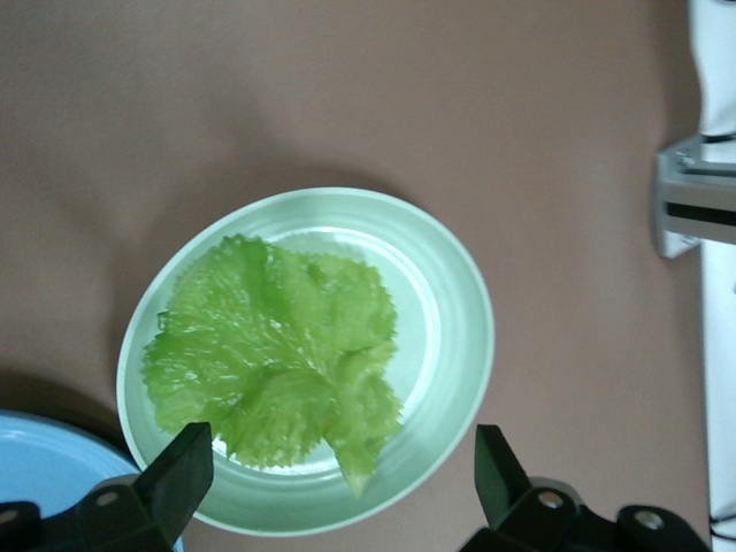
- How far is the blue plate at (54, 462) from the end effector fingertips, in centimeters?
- 14.6cm
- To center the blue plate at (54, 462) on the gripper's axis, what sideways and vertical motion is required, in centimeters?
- left by 13.8cm / down by 2.6cm
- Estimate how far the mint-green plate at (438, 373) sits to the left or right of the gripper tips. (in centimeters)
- right by 5.2cm
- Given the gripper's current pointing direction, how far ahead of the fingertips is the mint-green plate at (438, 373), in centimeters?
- 11.2cm
